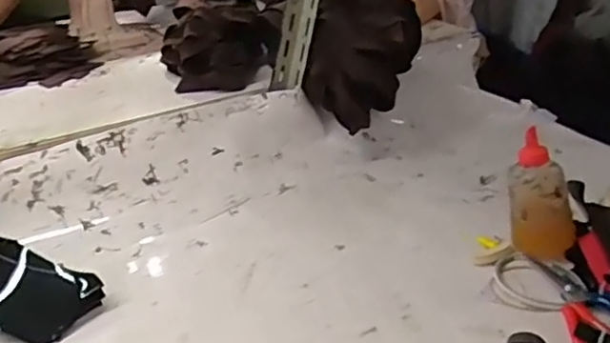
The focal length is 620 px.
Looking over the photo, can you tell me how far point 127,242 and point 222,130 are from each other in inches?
8.08

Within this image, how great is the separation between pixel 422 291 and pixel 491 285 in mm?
71

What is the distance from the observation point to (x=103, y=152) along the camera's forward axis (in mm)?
751

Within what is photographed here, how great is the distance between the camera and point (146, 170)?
2.523 ft

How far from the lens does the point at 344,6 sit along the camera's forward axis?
82.1 centimetres

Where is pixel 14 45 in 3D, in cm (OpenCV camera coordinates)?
(-41.2, -17.9, 87.5)

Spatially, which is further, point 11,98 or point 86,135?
point 11,98

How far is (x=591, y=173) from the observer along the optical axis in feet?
2.79

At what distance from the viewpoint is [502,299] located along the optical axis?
607mm

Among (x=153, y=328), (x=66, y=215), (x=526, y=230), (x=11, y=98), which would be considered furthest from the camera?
(x=11, y=98)

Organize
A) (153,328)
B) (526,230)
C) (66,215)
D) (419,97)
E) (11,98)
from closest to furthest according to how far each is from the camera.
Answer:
(153,328) → (526,230) → (66,215) → (11,98) → (419,97)

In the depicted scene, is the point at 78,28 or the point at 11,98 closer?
the point at 11,98

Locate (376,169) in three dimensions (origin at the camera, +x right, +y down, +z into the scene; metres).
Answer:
(0.097, -0.003, 0.840)

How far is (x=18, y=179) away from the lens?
69.9 cm

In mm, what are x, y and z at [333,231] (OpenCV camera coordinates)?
(33, 69, 716)

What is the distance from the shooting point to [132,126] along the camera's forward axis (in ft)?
2.54

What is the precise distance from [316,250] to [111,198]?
10.24 inches

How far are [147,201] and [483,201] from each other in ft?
1.38

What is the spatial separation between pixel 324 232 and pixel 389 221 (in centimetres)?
7.8

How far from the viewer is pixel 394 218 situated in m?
0.73

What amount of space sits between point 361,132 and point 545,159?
32.2 centimetres

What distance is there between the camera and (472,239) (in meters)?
0.69

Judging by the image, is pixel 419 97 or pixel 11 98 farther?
pixel 419 97
